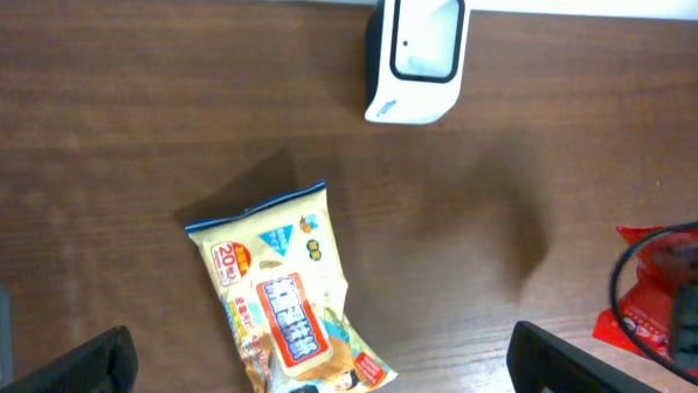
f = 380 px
Only counting the approach direction, the packet @ [268, 247] is forward of the fingertip plane by 23.2 centimeters.
The side offset from the fingertips to the packet @ [268, 247] works out to 5.3 centimeters to the left.
